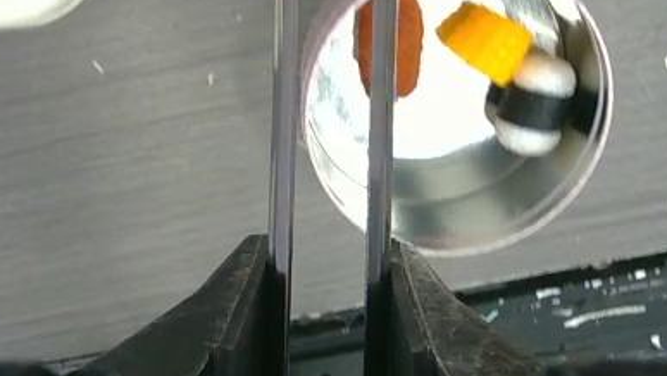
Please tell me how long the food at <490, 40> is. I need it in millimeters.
approximately 40 millimeters
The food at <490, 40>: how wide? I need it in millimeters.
approximately 26 millimeters
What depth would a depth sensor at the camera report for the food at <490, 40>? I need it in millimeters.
approximately 304 millimeters
